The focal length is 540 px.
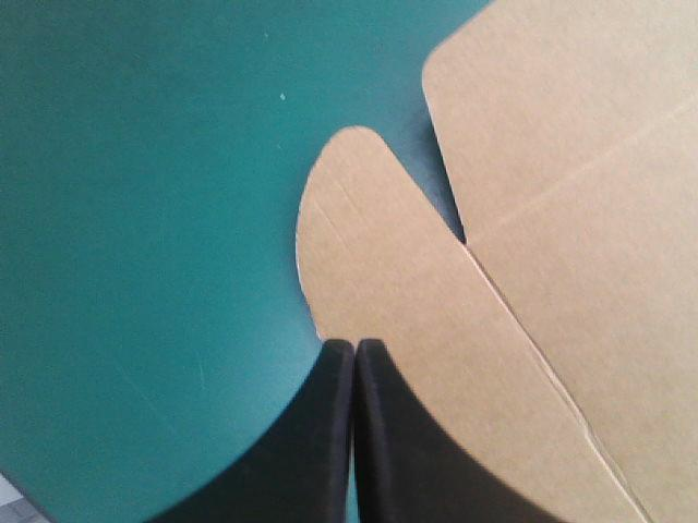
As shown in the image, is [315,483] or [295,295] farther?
[295,295]

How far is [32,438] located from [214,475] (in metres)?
0.119

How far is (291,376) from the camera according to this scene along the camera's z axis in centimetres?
31.3

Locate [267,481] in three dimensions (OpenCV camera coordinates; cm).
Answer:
(-1.0, 3.1, 6.8)

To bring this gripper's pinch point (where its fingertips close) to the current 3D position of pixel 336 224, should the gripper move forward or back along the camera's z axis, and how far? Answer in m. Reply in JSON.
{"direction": "forward", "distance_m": 0.191}

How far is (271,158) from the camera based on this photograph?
0.333 m

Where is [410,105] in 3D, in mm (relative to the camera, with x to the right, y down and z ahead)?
(38, -79, 325)

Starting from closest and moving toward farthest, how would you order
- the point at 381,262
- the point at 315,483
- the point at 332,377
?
1. the point at 315,483
2. the point at 332,377
3. the point at 381,262

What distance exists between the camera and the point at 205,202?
1.102 feet

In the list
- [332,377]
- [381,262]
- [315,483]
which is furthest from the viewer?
[381,262]

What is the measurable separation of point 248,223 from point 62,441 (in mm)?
173

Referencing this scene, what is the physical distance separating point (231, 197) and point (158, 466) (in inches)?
6.49

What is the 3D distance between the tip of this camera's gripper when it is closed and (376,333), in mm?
175

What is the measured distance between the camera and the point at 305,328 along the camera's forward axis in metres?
0.315

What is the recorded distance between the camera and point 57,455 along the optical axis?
32.9cm

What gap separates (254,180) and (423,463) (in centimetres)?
27.7

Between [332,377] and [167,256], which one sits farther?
[167,256]

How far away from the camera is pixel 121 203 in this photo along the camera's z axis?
0.344m

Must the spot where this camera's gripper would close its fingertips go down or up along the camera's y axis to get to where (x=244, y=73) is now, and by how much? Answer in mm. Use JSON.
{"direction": "up", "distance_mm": 136}

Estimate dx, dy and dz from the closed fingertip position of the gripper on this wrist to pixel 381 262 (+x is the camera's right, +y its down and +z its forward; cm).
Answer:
(1.7, -1.8, 17.9)

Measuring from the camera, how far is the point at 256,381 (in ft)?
1.038

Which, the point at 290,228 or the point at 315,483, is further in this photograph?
the point at 290,228

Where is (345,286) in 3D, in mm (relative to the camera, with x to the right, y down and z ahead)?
(-2, 28, 306)

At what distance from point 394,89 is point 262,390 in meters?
0.196

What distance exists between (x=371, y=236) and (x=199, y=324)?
118 millimetres

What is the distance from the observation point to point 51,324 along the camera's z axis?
34.0cm

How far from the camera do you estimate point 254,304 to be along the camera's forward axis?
32.3 centimetres
